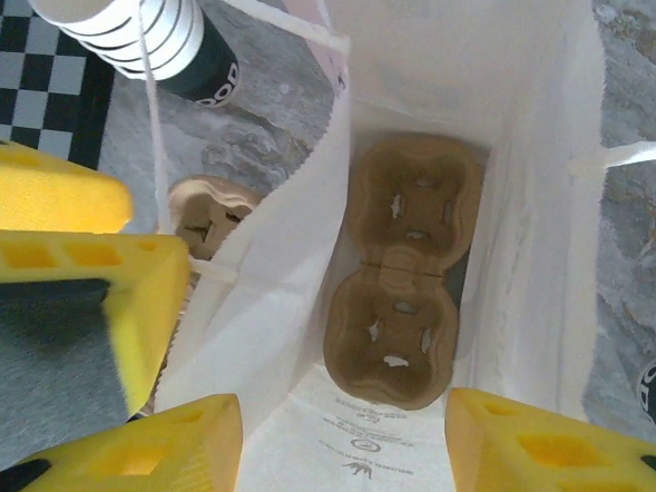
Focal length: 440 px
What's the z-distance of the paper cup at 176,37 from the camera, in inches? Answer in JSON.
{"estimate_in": 13.1}
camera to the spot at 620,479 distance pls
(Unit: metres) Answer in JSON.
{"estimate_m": 0.057}
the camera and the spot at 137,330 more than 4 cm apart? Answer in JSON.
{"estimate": true}
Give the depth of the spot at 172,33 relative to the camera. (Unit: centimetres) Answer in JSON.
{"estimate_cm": 32.7}
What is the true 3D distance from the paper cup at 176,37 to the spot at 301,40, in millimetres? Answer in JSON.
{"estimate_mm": 143}
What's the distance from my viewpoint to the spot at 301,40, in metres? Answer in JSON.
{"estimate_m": 0.435}
